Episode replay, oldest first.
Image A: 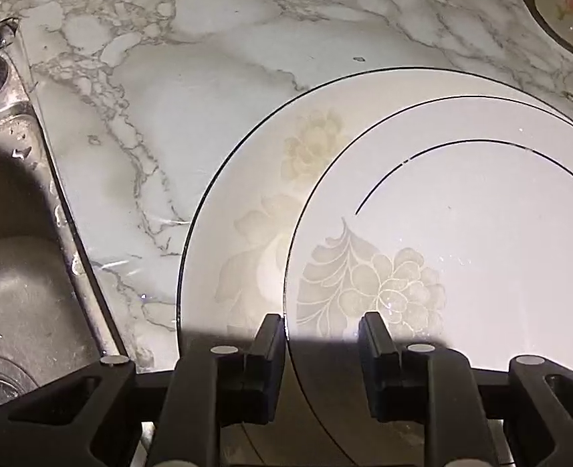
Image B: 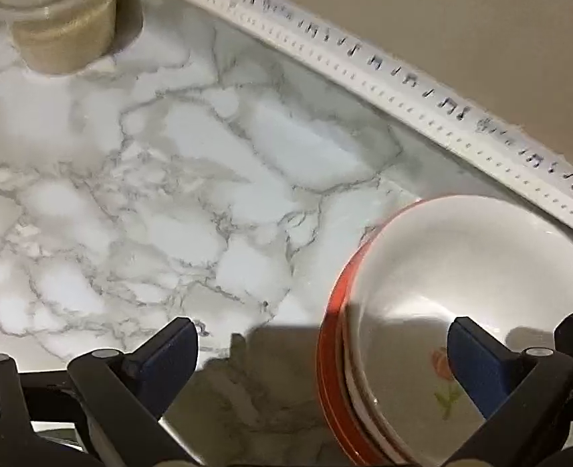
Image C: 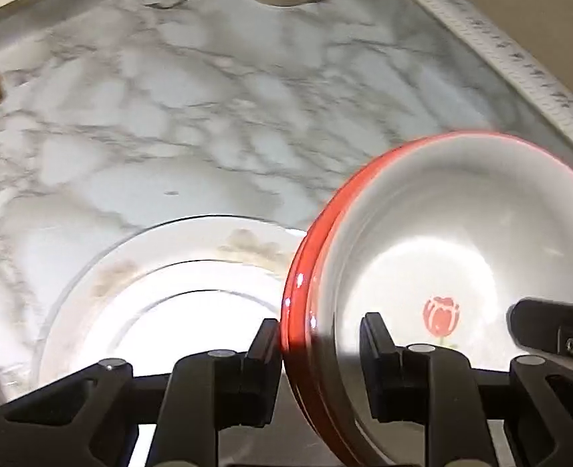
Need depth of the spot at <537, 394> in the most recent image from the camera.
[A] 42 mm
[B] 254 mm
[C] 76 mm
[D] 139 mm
C
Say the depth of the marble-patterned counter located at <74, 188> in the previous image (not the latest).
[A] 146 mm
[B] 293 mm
B
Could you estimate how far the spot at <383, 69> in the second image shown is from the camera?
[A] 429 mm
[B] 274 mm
B
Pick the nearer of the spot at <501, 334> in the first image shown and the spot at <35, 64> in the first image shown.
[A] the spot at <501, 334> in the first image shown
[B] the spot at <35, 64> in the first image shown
A
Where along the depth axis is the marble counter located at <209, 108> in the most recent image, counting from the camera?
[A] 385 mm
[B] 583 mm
A
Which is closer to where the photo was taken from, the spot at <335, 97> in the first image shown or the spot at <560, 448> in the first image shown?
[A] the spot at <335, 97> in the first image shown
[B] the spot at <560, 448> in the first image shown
B
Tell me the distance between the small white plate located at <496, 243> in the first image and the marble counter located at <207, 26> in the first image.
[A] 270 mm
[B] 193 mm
B
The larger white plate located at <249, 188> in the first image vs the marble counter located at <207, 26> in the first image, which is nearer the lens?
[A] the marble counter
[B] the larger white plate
B
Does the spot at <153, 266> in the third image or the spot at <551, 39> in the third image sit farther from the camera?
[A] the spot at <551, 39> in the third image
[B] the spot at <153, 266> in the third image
A
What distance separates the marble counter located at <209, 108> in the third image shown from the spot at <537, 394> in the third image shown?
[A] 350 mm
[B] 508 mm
A
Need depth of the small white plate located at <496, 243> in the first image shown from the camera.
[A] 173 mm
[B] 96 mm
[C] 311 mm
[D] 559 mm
A
